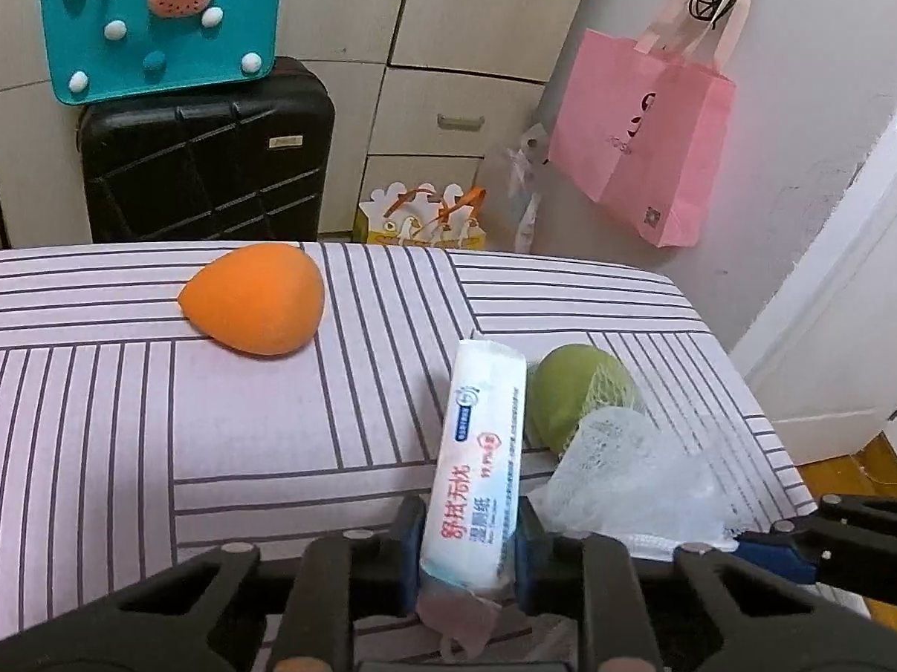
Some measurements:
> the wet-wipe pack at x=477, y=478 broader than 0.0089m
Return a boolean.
true
